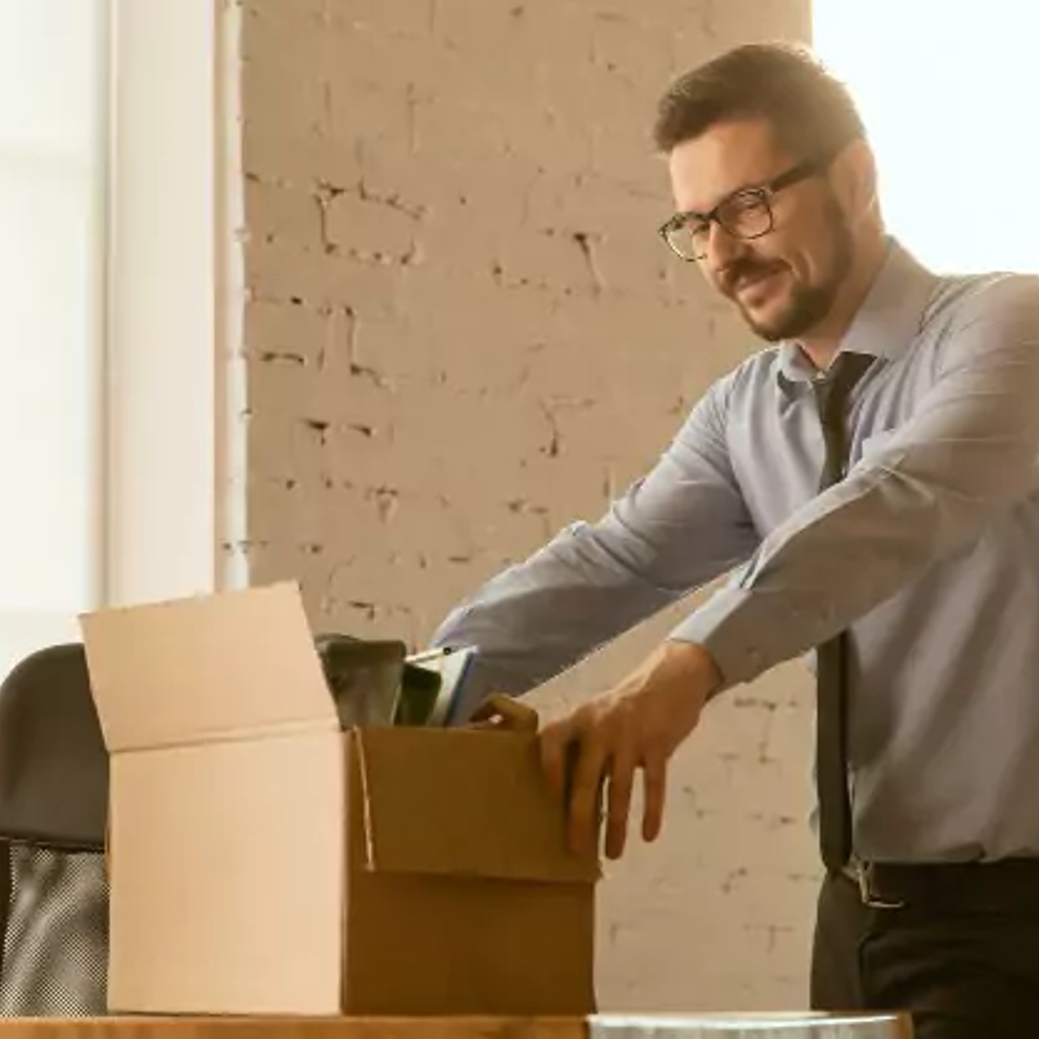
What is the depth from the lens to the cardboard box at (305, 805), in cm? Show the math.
Edge pixels: (108, 857), (596, 857)
Physical size across the line of sight ≈ 30.6 cm
Apparent size = 596 - 108 = 488 px
Focal length ≈ 2700 px
Distance = focal length · physical size / apparent size = 2700 · 30.6 / 488 = 169.3 cm
